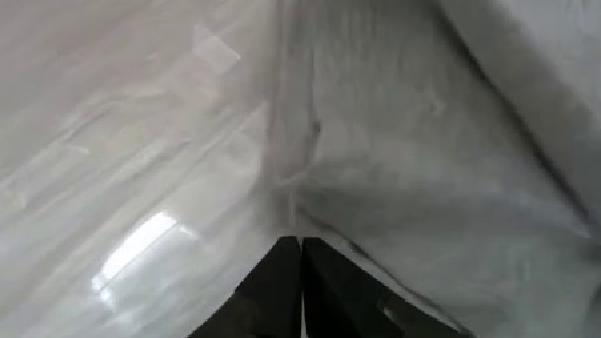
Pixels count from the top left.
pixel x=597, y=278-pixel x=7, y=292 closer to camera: Pixel x=7, y=292
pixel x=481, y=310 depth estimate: 14 centimeters
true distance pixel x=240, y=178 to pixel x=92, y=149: 5 centimeters
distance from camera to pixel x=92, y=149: 13 centimeters
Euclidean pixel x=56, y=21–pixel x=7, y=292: 9 centimeters
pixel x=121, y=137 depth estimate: 13 centimeters
